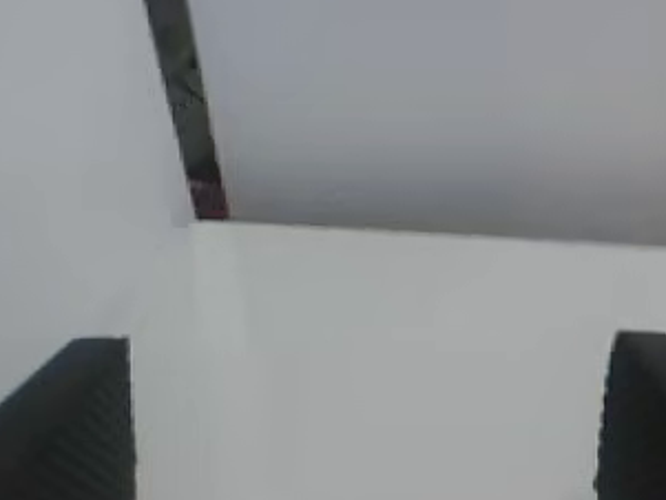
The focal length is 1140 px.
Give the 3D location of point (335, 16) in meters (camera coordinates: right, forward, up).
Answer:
(0.001, 0.682, 0.141)

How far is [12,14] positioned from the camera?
0.538m

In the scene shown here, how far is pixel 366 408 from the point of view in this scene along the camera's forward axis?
578mm

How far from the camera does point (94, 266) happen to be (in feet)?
2.066

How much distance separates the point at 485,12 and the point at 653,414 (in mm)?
572

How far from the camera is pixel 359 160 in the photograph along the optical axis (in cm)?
75.2

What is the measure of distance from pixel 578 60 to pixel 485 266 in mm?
134

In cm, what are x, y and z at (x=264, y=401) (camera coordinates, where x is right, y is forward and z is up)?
(-3.5, 59.2, -7.6)

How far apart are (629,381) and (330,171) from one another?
25.84 inches

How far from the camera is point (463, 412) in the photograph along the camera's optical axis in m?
0.566

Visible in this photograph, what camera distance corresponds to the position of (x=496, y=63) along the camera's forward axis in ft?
2.210

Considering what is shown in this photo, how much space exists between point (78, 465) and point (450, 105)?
0.615 meters

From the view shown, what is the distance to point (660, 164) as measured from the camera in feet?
2.272

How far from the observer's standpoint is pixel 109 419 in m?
0.114

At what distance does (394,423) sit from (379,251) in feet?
0.424

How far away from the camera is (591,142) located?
0.694 m

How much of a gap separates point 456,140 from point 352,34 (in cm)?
9.7

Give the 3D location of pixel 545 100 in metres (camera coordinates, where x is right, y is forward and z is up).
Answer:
(0.128, 0.683, 0.090)
